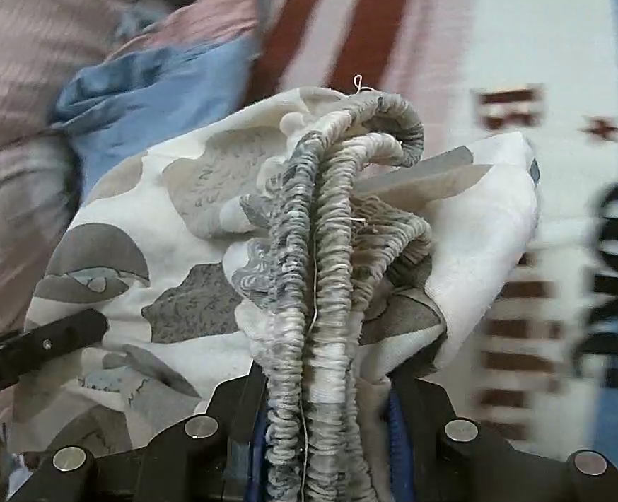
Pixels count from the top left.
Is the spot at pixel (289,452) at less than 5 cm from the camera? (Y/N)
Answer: N
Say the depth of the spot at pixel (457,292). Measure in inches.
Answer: Its depth is about 4.5 in.
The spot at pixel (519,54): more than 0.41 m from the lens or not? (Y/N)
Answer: N
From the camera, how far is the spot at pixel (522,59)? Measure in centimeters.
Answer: Around 30.0 cm.
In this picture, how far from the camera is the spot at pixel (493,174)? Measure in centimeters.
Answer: Somewhere near 12.9 cm.
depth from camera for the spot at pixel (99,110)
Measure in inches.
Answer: The spot at pixel (99,110) sits about 21.4 in away.
